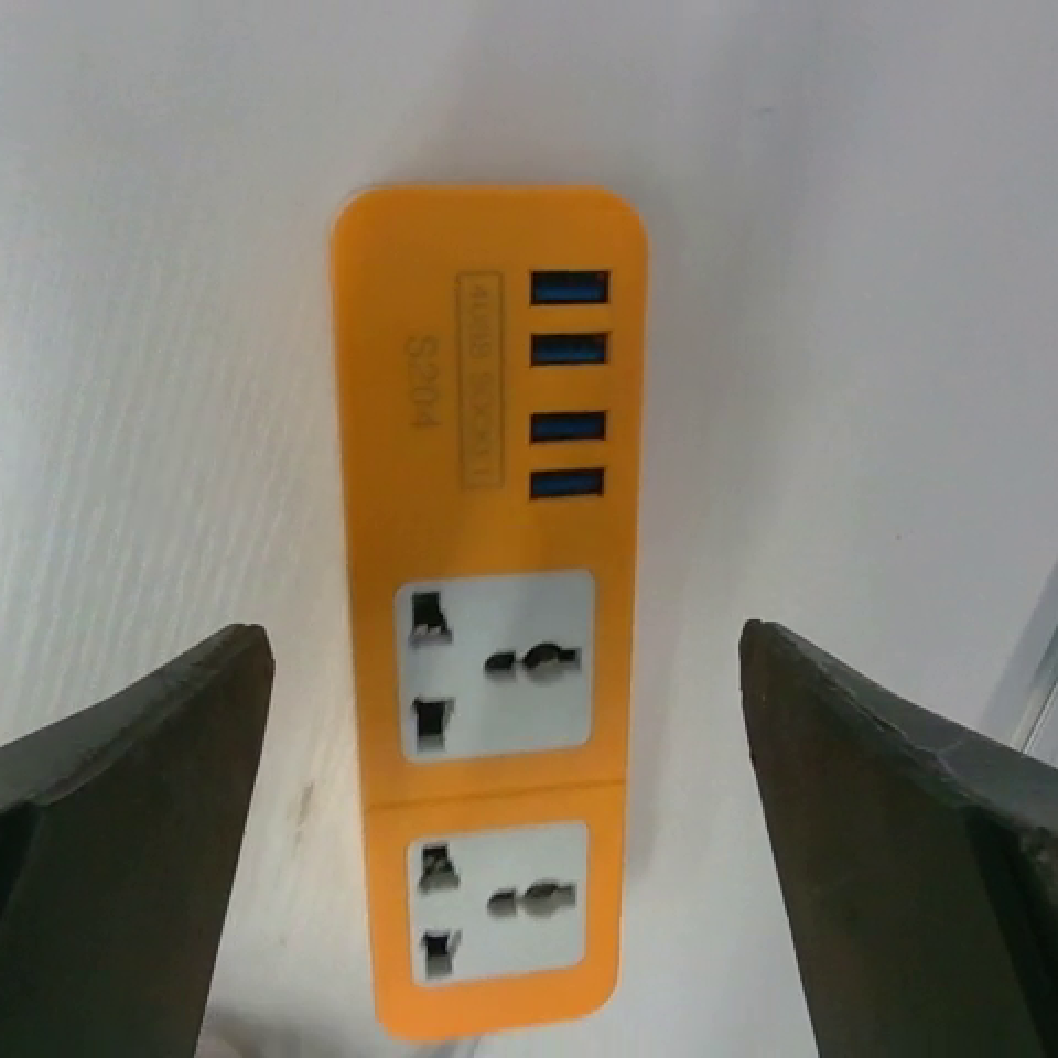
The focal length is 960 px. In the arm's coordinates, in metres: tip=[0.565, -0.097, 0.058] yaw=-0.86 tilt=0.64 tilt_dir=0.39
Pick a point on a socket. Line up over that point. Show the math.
Socket: pixel (492, 682)
Where the gripper would land: (480, 603)
Offset right in the image ≈ 0.002 m
Offset up in the image ≈ -0.015 m
Image right, in the arm's axes = (cos(yaw), sin(yaw)) = (cos(-0.86), sin(-0.86)) = (0.652, -0.758)
Image up, in the arm's axes = (-sin(yaw), cos(yaw)) = (0.758, 0.652)
Move = offset right * image right + offset up * image up = 0.002 * (0.652, -0.758) + (-0.015) * (0.758, 0.652) = (-0.010, -0.011) m
New position = tip + move = (0.565, -0.097) + (-0.010, -0.011) = (0.555, -0.108) m
Distance to move = sqrt((-0.010)^2 + (-0.011)^2) = 0.015 m
Lined up before the move (within 0.02 m)? 0.015 < 0.02, so yes
